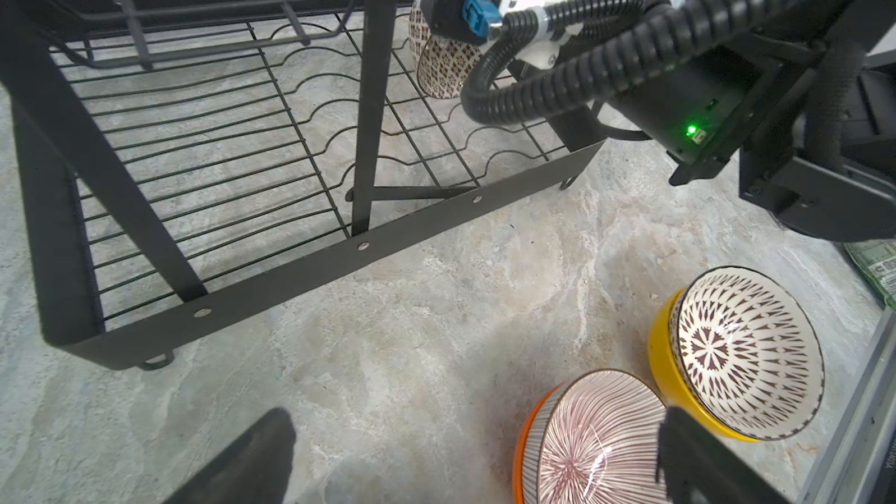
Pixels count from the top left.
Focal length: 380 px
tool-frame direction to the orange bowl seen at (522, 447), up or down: down
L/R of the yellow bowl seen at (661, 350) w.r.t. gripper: right
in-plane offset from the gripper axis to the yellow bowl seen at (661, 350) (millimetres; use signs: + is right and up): 146, -134
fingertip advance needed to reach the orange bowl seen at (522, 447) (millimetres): 81
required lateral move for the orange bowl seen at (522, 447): right
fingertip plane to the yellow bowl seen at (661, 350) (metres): 0.153
